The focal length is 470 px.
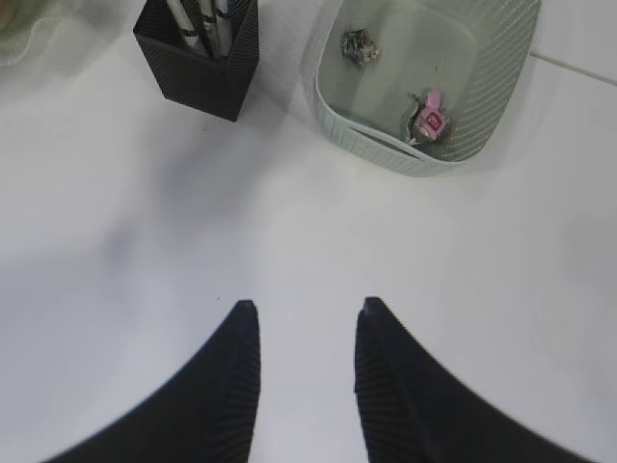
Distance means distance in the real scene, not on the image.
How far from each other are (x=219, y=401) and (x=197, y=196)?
0.38 m

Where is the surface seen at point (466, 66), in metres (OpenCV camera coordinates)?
(0.158, -0.149, 0.481)

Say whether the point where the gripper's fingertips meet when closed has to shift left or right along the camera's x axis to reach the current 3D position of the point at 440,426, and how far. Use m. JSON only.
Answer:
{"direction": "right", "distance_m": 0.019}

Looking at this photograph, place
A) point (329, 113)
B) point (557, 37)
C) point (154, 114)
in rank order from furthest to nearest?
1. point (557, 37)
2. point (154, 114)
3. point (329, 113)

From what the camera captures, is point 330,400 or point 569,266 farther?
point 569,266

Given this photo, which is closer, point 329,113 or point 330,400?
point 329,113

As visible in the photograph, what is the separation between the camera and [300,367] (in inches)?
16.31

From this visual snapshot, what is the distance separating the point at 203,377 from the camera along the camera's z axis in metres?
0.08

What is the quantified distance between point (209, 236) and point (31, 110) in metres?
0.20

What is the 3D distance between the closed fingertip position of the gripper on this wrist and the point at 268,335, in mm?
309

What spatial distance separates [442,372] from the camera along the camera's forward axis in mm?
84

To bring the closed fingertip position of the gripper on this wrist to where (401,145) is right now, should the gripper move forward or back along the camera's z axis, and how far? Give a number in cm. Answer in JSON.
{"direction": "forward", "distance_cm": 23.6}

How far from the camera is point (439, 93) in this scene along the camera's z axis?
0.46 metres

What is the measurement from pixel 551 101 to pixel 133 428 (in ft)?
1.69

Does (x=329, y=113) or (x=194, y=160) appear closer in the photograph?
(x=329, y=113)

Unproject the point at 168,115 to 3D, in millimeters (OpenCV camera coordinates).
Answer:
(-134, -92, 449)

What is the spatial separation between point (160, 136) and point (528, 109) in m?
0.36

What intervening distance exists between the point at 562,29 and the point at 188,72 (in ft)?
1.28

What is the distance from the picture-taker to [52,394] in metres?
0.40

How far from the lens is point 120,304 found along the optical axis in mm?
412

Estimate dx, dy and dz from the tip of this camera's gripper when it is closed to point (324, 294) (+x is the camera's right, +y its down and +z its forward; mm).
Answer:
(14, 49, 307)

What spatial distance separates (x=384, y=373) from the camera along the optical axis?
8.8cm

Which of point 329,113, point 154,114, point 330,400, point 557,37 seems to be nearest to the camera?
point 329,113

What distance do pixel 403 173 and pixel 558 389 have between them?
23.8cm

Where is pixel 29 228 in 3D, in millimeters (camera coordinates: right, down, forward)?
(-246, 13, 419)

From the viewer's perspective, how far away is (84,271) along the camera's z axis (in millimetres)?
415

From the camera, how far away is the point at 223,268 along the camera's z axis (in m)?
0.42
